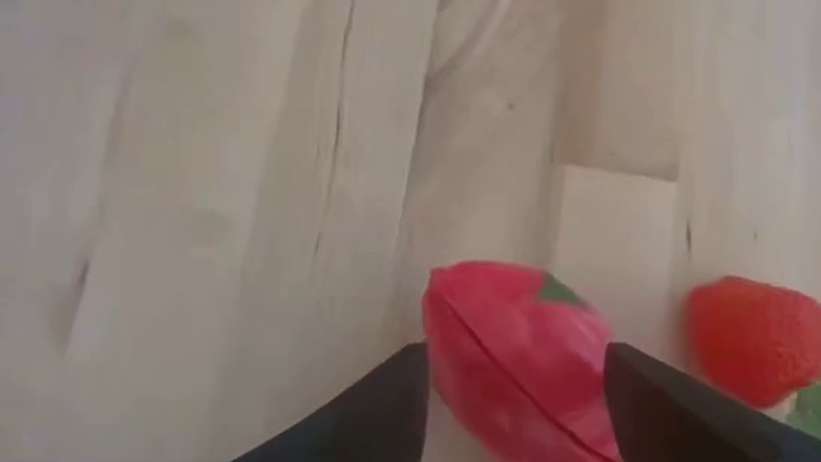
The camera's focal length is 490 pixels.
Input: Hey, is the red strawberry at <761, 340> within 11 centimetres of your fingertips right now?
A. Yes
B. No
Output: A. Yes
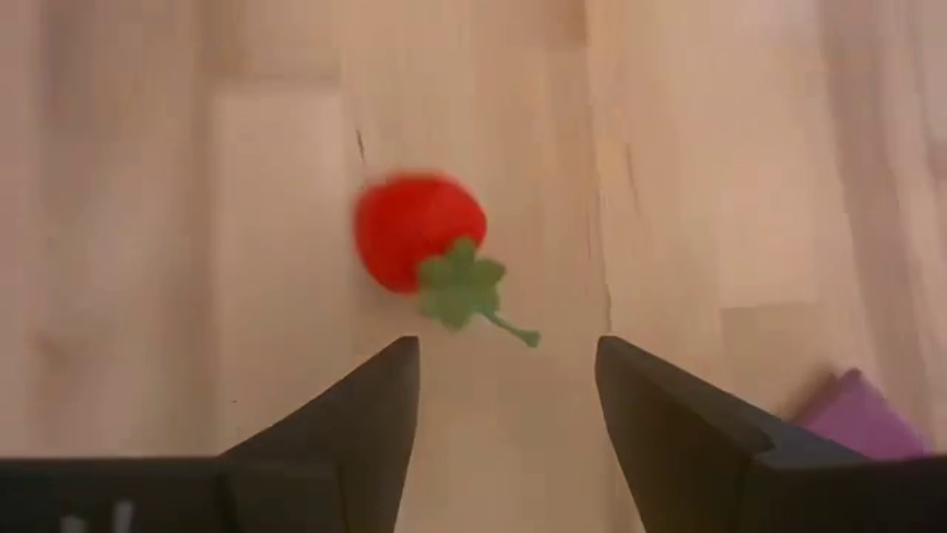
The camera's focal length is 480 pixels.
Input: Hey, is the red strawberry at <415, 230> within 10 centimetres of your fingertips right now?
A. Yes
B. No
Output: A. Yes
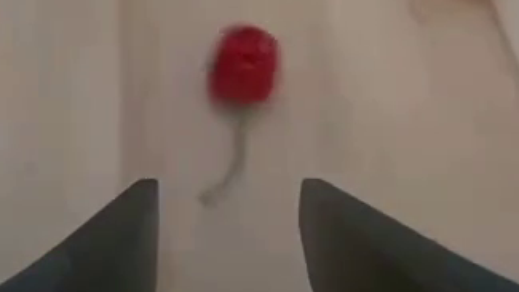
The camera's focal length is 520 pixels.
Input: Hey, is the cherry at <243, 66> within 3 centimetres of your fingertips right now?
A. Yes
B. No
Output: B. No
